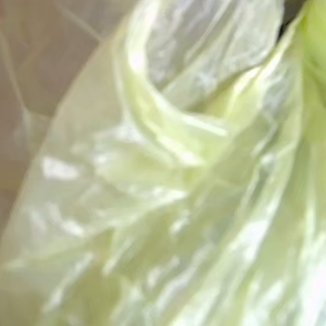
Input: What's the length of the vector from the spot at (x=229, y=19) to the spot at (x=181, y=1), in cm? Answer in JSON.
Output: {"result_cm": 0.8}
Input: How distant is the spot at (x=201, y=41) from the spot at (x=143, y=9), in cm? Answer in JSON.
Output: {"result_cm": 1.0}
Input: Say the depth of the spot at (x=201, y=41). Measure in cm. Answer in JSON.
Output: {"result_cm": 6.5}
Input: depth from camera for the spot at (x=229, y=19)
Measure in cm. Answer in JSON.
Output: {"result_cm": 6.6}
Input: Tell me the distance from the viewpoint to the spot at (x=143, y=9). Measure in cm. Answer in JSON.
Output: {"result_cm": 5.9}
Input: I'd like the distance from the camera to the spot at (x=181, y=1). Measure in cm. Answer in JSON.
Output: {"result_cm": 6.2}
